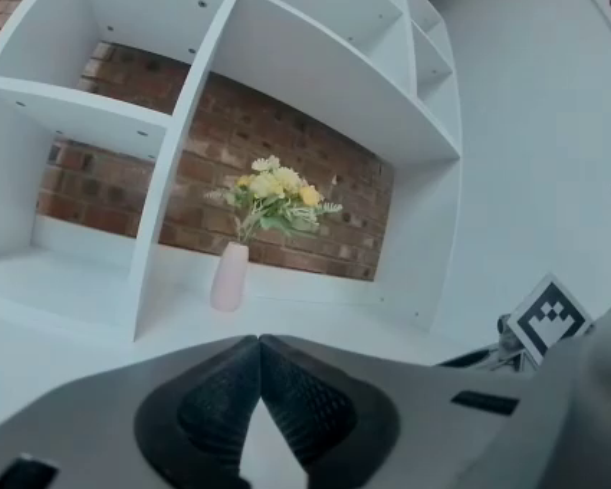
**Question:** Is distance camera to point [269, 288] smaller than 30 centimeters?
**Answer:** No

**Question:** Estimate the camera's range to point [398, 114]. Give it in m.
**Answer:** I'd estimate 0.455 meters.

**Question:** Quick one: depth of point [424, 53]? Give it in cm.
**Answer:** It's roughly 52.2 centimeters from the lens.

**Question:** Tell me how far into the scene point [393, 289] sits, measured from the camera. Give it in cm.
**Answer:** 70.8 centimeters.

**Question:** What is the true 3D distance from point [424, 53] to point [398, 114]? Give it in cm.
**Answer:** Around 34.5 centimeters, point to point.

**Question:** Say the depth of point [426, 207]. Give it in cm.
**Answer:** It's about 65.6 centimeters away.

